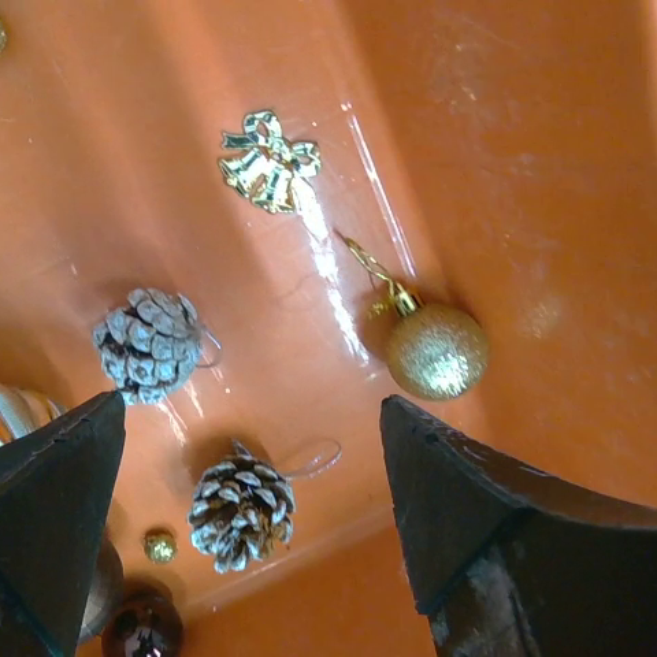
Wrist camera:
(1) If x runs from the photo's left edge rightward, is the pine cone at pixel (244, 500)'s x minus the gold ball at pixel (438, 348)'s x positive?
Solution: No
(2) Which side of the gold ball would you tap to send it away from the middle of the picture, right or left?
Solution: Left
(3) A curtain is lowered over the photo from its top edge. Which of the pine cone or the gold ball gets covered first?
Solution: The gold ball
